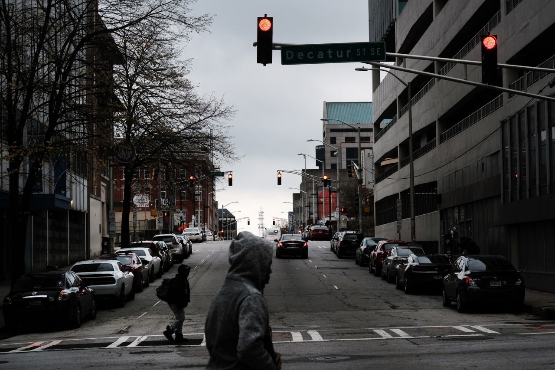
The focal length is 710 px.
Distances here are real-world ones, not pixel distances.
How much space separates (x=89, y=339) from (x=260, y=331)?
477 inches

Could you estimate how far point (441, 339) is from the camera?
13.7 metres

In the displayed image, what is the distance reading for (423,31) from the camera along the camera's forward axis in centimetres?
4938

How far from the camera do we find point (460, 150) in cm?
3750

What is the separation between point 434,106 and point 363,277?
48.6ft

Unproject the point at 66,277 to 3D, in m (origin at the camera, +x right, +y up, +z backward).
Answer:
(-5.44, -2.38, -18.20)

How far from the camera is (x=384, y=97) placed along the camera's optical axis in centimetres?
6069

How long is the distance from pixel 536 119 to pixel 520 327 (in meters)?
11.7

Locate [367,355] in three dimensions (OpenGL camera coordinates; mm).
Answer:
(1494, -2822, -11719)

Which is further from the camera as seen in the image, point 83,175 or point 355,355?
point 83,175

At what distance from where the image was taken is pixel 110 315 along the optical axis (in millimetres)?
21047

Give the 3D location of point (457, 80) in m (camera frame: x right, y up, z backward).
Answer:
(4.14, 2.41, -16.25)

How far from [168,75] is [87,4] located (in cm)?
349

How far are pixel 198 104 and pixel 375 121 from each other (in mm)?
33294

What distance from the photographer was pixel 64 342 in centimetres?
1505

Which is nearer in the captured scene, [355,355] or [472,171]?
[355,355]

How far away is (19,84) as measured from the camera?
20953mm

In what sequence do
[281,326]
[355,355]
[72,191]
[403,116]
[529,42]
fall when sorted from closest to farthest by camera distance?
[355,355]
[281,326]
[529,42]
[72,191]
[403,116]

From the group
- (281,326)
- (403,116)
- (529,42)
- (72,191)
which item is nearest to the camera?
(281,326)

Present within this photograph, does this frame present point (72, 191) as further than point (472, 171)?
Yes

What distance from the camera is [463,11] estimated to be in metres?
36.6

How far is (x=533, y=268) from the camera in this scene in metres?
26.0

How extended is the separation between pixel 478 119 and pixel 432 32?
10.8 m
